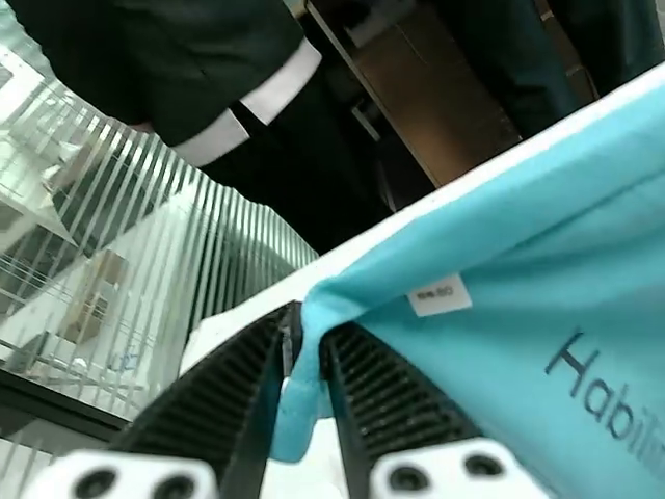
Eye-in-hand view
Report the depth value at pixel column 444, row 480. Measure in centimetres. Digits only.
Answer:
7.1
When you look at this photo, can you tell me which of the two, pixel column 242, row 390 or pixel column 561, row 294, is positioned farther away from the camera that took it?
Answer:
pixel column 561, row 294
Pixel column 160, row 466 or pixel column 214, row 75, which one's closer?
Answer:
pixel column 160, row 466
